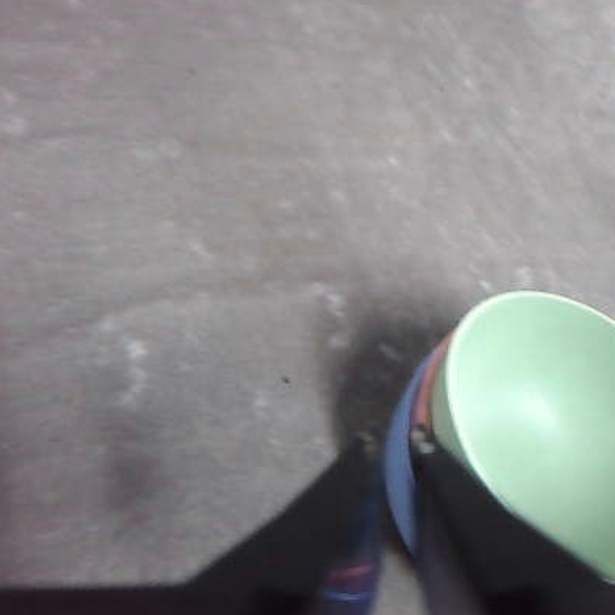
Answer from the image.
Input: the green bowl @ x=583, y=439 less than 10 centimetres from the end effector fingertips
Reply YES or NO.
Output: NO.
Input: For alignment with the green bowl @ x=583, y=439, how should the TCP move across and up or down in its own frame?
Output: 10.6 centimetres right, 14.1 centimetres down.
